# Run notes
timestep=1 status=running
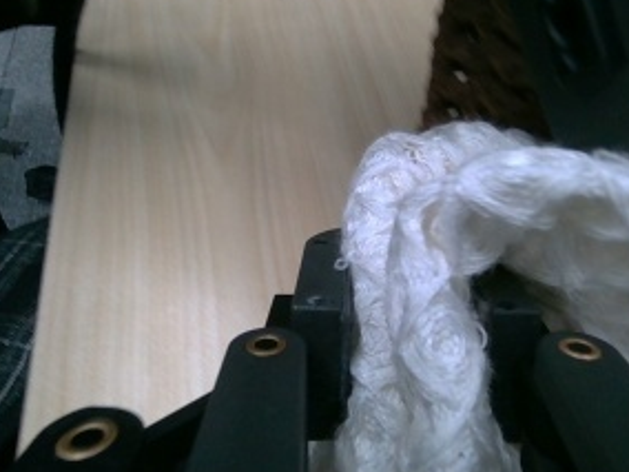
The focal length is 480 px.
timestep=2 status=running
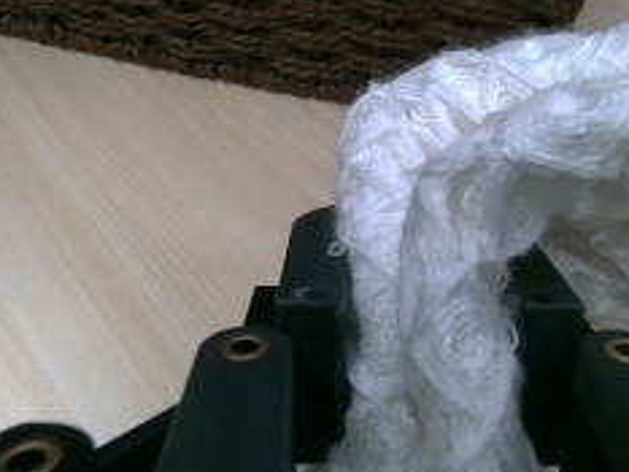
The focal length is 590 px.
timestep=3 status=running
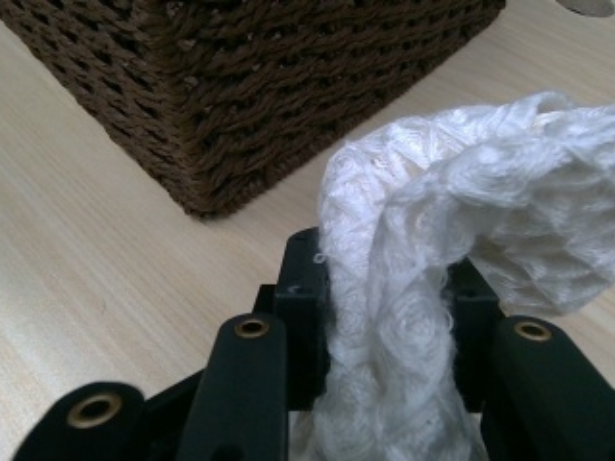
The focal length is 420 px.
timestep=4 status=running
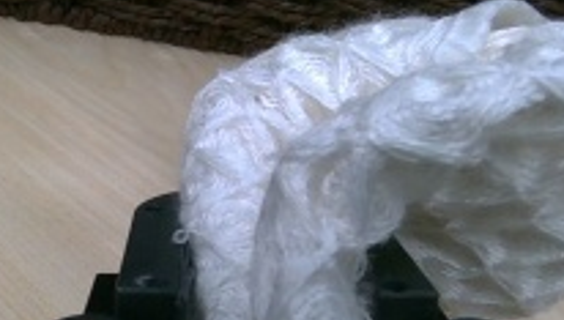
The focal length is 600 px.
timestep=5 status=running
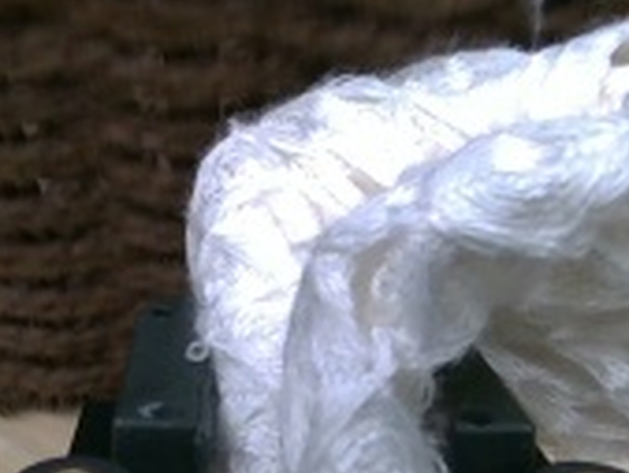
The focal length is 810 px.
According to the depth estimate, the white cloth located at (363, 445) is 7 centimetres from the camera.
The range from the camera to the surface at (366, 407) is 7 centimetres.
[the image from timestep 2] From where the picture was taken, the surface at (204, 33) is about 20 centimetres away.
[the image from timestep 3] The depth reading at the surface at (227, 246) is 17 centimetres.
